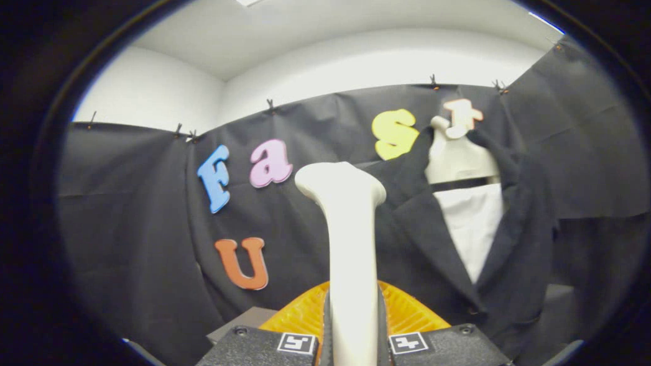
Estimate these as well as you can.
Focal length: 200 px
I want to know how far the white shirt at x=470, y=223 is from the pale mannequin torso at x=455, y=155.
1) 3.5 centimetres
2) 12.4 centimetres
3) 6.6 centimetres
2
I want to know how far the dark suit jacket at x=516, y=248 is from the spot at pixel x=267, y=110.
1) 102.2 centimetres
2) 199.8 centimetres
1
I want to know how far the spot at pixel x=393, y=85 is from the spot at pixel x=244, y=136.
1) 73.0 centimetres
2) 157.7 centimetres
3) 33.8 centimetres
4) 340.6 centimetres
1
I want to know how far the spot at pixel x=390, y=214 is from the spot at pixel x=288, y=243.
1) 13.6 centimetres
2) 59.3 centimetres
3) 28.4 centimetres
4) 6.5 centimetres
2
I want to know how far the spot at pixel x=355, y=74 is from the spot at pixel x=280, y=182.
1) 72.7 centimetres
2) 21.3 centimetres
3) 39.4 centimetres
1
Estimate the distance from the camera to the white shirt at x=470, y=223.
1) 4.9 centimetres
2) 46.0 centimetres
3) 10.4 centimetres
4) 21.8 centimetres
4
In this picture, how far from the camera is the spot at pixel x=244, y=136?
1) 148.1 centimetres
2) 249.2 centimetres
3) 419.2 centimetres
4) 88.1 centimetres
4
